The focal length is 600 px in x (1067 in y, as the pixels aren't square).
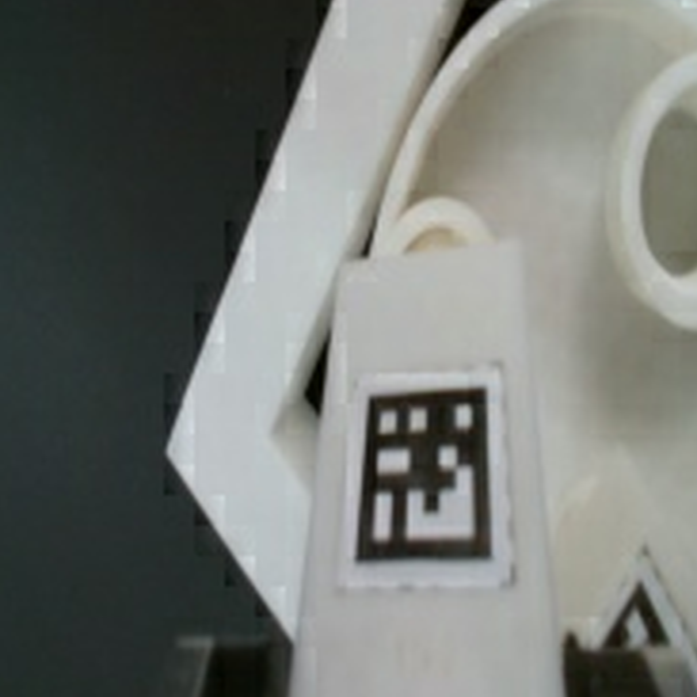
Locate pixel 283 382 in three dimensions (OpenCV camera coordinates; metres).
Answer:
(-0.015, 0.005, 0.144)

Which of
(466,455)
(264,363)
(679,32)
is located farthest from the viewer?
(264,363)

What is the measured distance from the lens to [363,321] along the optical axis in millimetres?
95

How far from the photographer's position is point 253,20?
170 mm

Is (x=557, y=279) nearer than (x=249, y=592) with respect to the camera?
Yes

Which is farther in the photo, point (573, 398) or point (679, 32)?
point (573, 398)

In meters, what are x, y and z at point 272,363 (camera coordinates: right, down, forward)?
(-0.018, 0.002, 0.144)

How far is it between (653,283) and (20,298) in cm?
17.9

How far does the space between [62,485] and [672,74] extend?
18.2 centimetres

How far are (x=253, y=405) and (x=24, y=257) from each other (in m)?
0.092

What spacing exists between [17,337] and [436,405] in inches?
6.28

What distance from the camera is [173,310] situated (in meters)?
0.182

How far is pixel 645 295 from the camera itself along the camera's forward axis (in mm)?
127

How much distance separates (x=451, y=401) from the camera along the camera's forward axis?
0.085 meters

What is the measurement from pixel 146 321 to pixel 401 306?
11.3 centimetres

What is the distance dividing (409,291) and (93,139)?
12.5cm

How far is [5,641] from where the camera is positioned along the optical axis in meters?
0.206

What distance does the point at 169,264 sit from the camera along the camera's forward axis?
0.181 metres

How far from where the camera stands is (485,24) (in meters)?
0.128

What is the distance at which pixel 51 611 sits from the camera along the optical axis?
201 millimetres

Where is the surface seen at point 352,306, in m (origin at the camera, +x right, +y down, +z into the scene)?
(0.001, -0.004, 0.097)

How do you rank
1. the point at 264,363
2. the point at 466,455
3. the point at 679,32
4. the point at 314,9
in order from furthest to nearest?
1. the point at 314,9
2. the point at 264,363
3. the point at 679,32
4. the point at 466,455

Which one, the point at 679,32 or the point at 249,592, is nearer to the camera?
the point at 679,32
